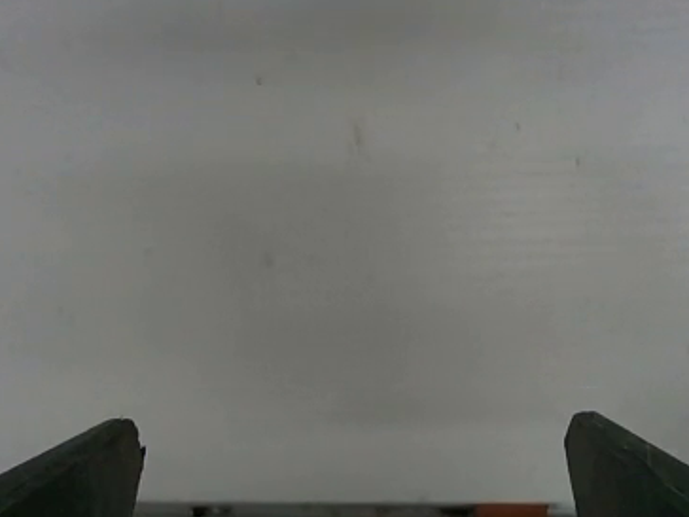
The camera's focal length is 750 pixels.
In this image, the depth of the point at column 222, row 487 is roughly 316 millimetres.
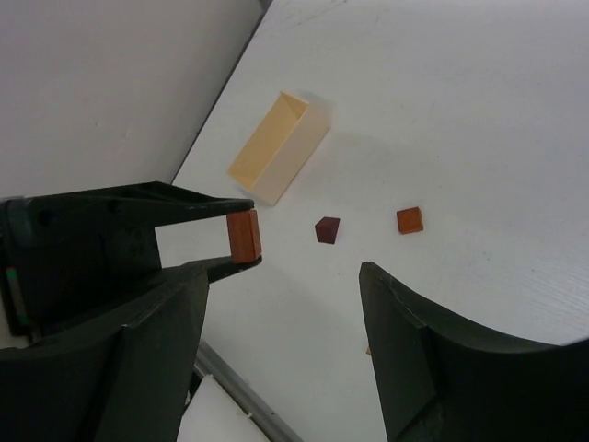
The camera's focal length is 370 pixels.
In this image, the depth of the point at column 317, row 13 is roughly 708 millimetres.
